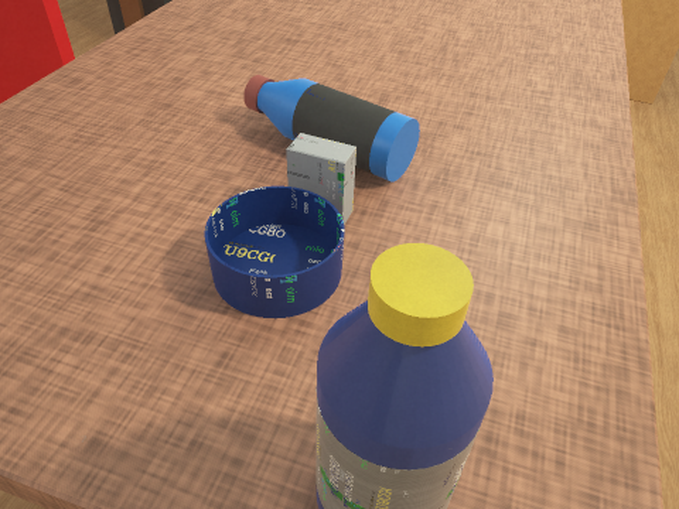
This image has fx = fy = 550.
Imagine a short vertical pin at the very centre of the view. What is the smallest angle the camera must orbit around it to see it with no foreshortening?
44°

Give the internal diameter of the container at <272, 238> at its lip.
3 in

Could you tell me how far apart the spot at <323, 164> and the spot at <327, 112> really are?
3 in

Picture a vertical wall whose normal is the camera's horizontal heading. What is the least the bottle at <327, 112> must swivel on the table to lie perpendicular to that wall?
57°

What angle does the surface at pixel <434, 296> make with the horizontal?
0°

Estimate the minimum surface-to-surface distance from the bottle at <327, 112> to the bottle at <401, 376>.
8 in

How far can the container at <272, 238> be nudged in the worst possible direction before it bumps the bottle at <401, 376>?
3 in

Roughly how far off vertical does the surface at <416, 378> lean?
31°

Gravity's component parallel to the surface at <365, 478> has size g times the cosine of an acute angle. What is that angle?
0°

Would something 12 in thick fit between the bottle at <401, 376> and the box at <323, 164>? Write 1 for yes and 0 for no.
0

